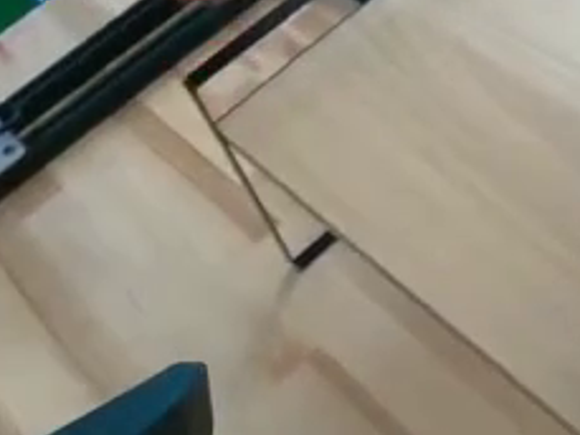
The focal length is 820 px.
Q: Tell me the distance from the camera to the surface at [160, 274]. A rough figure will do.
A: Somewhere near 24 inches.
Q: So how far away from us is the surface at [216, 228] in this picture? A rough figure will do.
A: About 24 inches.
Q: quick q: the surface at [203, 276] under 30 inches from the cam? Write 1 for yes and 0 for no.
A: 1
